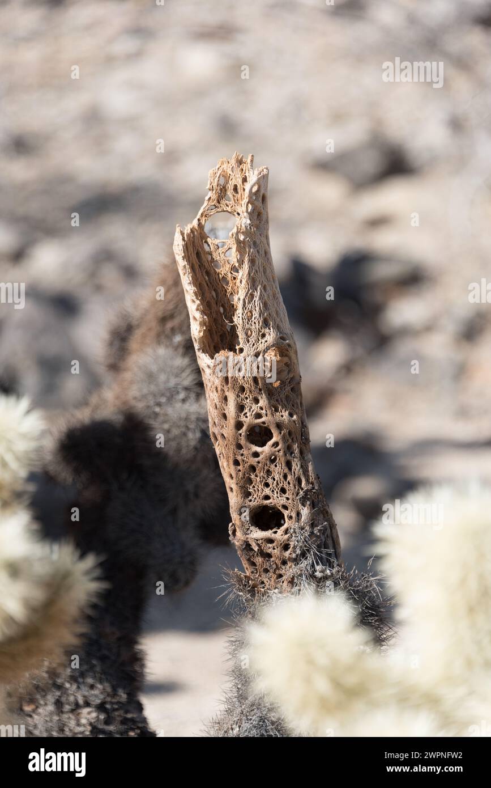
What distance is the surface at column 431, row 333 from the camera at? Roughly 136.0 cm from the viewpoint.
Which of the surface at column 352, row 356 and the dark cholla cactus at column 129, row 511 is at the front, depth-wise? The dark cholla cactus at column 129, row 511 is nearer.
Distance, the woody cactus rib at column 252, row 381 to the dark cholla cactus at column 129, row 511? 31.2 cm
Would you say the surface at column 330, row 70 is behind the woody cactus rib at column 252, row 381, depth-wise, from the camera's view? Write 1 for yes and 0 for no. 1
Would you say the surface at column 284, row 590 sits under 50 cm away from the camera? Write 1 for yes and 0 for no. 0
